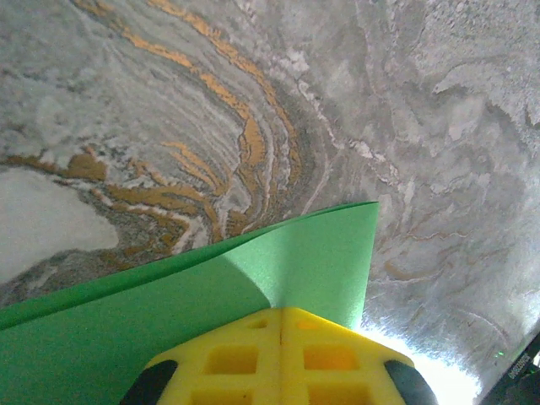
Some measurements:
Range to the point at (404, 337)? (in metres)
Estimated at 0.152 m.

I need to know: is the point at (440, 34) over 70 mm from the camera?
yes

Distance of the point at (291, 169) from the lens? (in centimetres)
Its depth is about 7.9 cm.

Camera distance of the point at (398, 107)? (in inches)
About 3.8 in.

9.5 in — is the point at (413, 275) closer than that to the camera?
yes

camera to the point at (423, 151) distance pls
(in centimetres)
The camera is 11.0 cm from the point at (423, 151).

